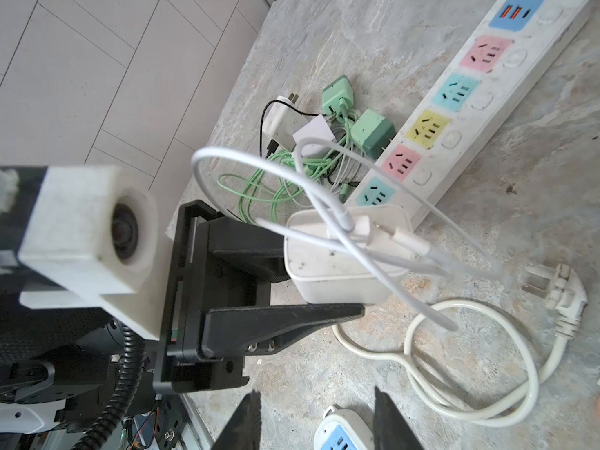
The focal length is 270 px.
Input: Sweeping a sheet leftward across the whole view, which ends up covered last: the multi-coloured power strip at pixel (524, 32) or the white charger block at pixel (317, 128)?
Output: the white charger block
Input: If the multi-coloured power strip is to end up where the white charger block at pixel (317, 128) is now, must it go right or left in the camera view?
Output: left
Input: Suppose the wrist-camera picture is spun 180 degrees. Of the white charger block at pixel (317, 128) or the multi-coloured power strip, which ends up closer to the image's top?
Output: the white charger block
Input: Moving at the same steady speed straight from the camera, which could the gripper reach first, the multi-coloured power strip or the white charger block at pixel (317, 128)?
Output: the multi-coloured power strip
Input: If the multi-coloured power strip and the white charger block at pixel (317, 128) were lined up directly in front of the lens without changing how far each is from it, which would be at least partly hidden, the multi-coloured power strip or the white charger block at pixel (317, 128)?
Output: the white charger block
